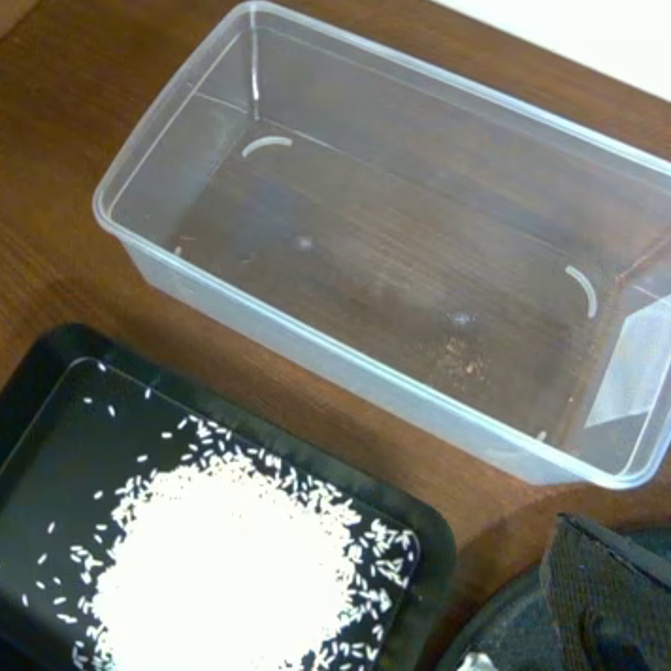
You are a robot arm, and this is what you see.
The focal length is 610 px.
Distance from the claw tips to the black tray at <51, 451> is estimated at 32 centimeters.
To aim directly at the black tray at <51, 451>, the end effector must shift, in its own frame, down.
